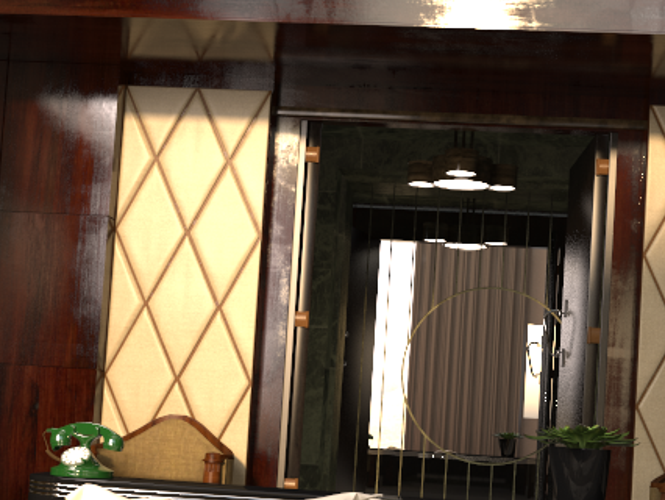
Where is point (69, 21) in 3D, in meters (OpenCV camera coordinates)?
(-0.94, -0.82, 5.01)

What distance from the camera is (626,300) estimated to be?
5.47 meters

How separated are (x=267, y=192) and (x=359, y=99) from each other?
21.3 inches

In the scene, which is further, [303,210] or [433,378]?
[433,378]

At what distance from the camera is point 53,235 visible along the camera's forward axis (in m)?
5.51

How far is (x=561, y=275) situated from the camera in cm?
729

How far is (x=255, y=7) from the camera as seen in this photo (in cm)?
488

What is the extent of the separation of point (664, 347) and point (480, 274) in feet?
6.93

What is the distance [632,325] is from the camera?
5454mm

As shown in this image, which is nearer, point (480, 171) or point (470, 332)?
point (480, 171)

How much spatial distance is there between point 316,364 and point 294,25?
2546 mm

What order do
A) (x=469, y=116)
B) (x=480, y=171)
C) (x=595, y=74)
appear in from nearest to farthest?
(x=595, y=74), (x=469, y=116), (x=480, y=171)

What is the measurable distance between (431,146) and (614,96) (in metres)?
1.68

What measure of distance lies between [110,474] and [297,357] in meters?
2.34

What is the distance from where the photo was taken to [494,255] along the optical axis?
7341 mm

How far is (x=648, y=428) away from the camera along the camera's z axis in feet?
17.3

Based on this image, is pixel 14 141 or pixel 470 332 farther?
pixel 470 332

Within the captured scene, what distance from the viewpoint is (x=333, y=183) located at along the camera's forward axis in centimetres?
715

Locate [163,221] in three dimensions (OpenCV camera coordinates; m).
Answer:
(-0.68, -0.11, 5.57)

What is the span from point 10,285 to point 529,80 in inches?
86.6

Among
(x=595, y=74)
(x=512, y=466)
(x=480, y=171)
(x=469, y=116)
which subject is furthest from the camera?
(x=512, y=466)

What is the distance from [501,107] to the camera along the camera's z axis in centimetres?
562

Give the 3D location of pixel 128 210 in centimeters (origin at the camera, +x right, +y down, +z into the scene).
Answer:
(-82, -16, 560)
